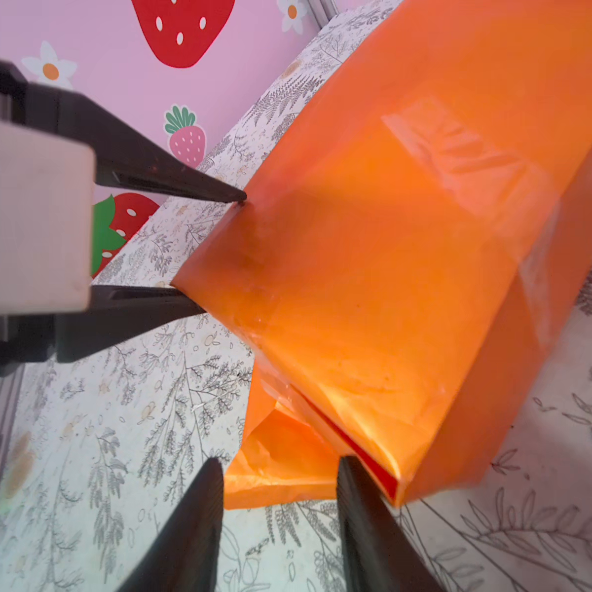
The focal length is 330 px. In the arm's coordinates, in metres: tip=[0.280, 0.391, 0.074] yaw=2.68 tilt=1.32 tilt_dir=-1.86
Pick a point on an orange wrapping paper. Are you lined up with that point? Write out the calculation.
Orange wrapping paper: pixel (399, 262)
Where the gripper would land if it went straight down: (364, 529)
Error right in the image ≈ 0.050 m
Error up in the image ≈ 0.041 m
Image right, in the arm's axes = (cos(yaw), sin(yaw)) = (cos(2.68), sin(2.68)) = (-0.895, 0.445)
Image up, in the arm's axes = (-sin(yaw), cos(yaw)) = (-0.445, -0.895)
Move = error right * image right + error up * image up = 0.050 * (-0.895, 0.445) + 0.041 * (-0.445, -0.895) = (-0.063, -0.014) m
New position = tip + move = (0.280, 0.391) + (-0.063, -0.014) = (0.217, 0.377) m
Length of the move = sqrt((-0.063)^2 + (-0.014)^2) = 0.065 m
Lined up (within 0.02 m)? 0.065 >= 0.02, so no
